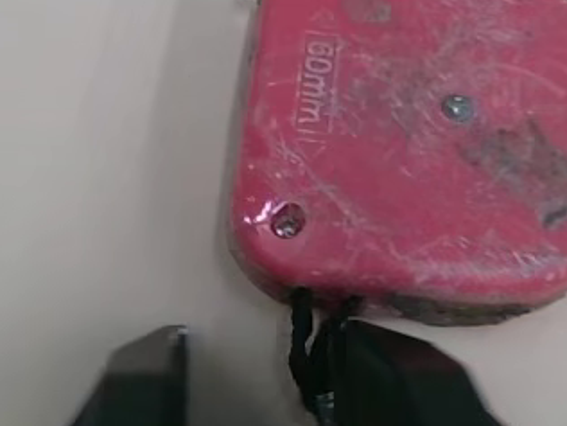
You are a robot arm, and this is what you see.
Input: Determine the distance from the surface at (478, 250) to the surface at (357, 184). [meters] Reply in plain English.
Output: Straight-line distance, the surface at (478, 250) to the surface at (357, 184): 0.018 meters.
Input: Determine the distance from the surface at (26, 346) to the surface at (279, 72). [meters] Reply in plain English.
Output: Straight-line distance, the surface at (26, 346) to the surface at (279, 72): 0.055 meters.
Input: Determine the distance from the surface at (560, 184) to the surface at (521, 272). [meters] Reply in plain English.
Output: Straight-line distance, the surface at (560, 184) to the surface at (521, 272): 0.015 meters.
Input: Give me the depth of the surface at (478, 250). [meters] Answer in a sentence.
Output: The distance between the lens and the surface at (478, 250) is 0.099 meters.
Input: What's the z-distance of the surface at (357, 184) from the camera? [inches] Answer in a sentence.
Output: Relative to the camera, the surface at (357, 184) sits at a depth of 4.0 inches.
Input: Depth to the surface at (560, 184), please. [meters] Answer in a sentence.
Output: The surface at (560, 184) is at a depth of 0.106 meters.
